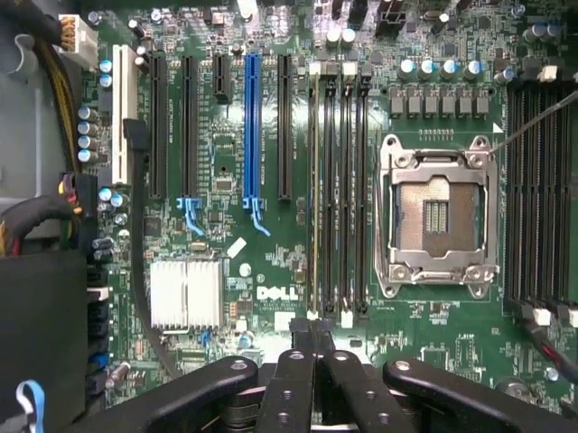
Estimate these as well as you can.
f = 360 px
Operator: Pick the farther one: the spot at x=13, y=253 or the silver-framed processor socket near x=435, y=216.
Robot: The silver-framed processor socket near x=435, y=216.
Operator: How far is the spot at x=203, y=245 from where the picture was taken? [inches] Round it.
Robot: 9 inches.
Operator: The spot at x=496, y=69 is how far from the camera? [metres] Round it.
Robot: 0.22 metres.
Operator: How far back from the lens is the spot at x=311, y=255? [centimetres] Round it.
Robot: 23 centimetres.
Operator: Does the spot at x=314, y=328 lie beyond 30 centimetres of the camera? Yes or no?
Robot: No.
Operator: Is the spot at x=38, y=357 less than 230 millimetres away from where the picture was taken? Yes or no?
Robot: Yes.
